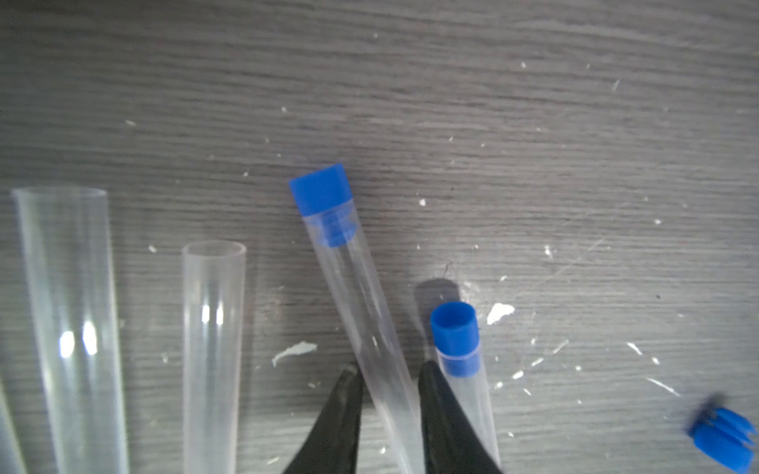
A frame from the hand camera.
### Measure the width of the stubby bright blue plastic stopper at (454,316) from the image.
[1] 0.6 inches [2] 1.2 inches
1

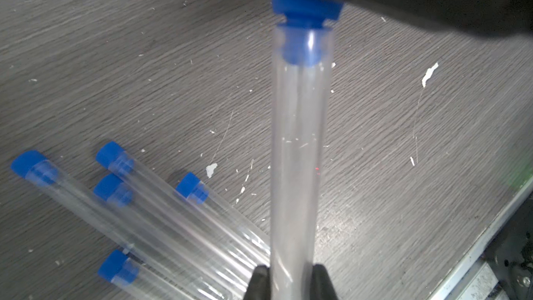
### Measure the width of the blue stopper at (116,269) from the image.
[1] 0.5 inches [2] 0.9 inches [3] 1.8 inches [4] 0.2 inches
2

